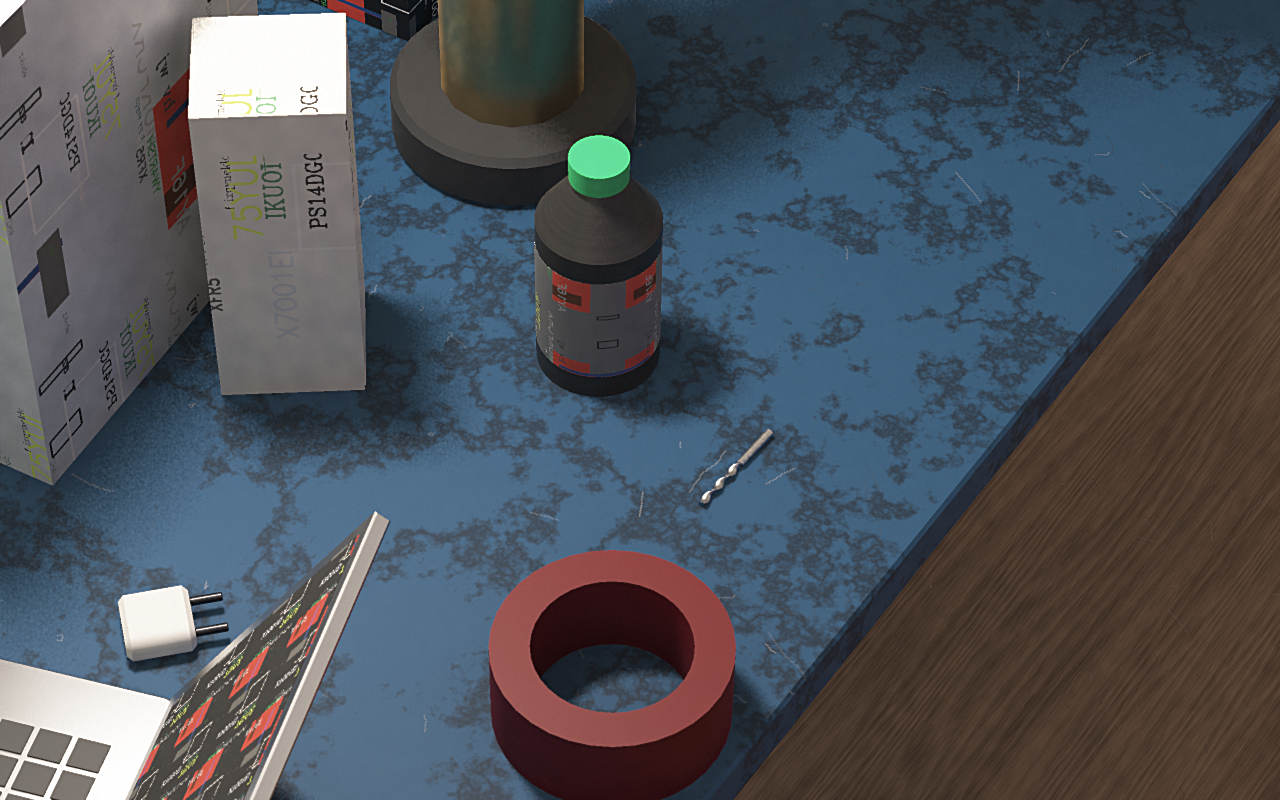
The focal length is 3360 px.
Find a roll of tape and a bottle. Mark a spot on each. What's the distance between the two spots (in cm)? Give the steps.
Roll of tape: pixel (616, 615), depth ≈ 158.7 cm
Bottle: pixel (598, 274), depth ≈ 164.2 cm
Gap in the image plane ≈ 16.4 cm
Depth gap = 164.2 − 158.7 = 5.5 cm
Straight-line distance = √(gap in the image plane² + depth gap²) = √(16.4² + 5.5²) = 17.3 cm
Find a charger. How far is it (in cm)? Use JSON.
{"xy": [163, 622], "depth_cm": 158.9}
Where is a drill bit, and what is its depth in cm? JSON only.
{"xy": [738, 464], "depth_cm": 167.5}
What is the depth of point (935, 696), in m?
2.408
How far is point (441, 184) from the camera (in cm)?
179.9
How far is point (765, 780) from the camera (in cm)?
235.7
